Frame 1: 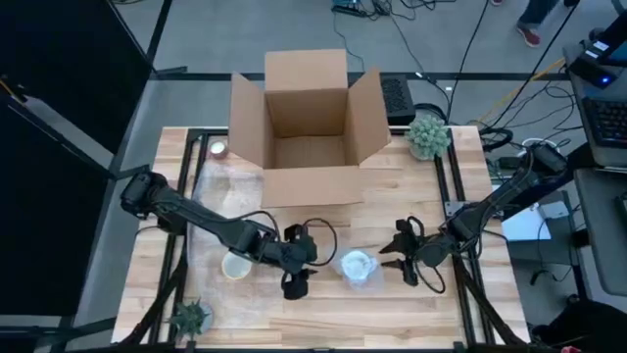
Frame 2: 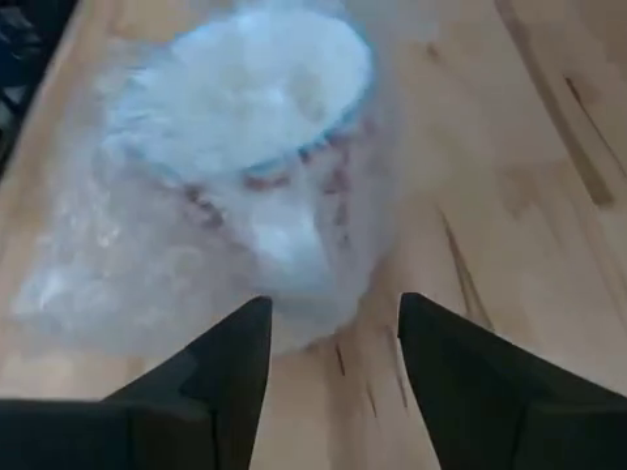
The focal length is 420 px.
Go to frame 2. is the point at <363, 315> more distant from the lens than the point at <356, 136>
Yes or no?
yes

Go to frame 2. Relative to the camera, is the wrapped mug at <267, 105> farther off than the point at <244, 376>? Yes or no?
yes

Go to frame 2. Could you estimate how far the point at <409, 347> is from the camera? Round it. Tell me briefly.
About 10 centimetres from the camera.

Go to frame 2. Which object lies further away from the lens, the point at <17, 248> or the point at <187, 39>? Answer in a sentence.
The point at <17, 248> is the farther one.

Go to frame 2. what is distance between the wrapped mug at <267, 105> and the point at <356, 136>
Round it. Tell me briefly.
Just about 3 centimetres.

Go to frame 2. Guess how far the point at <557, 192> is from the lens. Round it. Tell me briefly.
Somewhere near 21 centimetres.

